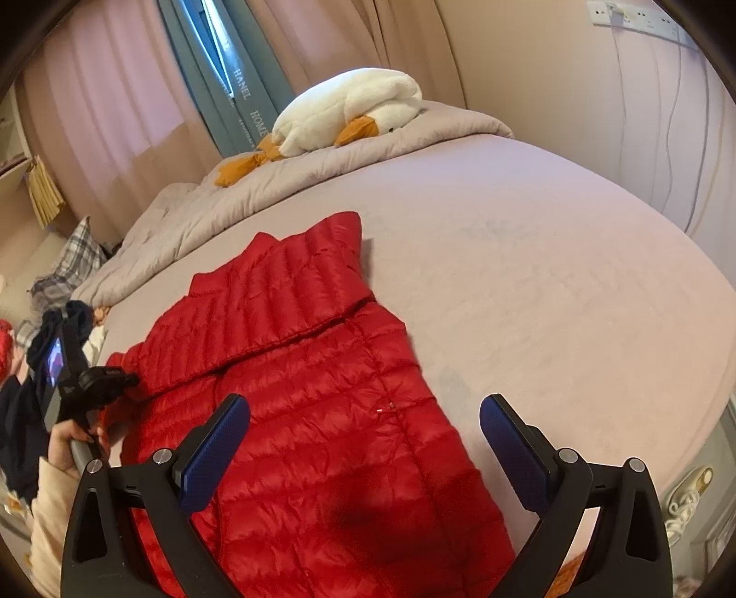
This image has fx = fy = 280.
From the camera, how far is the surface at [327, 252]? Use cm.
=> Estimated at 31 centimeters.
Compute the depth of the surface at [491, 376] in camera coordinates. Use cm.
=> About 22 centimeters from the camera.
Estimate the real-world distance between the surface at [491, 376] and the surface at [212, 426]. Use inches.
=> They're about 8 inches apart.
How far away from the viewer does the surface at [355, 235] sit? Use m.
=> Somewhere near 0.33 meters.
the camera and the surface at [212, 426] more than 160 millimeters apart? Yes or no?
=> No.
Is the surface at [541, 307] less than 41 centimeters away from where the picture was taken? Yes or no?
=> Yes.
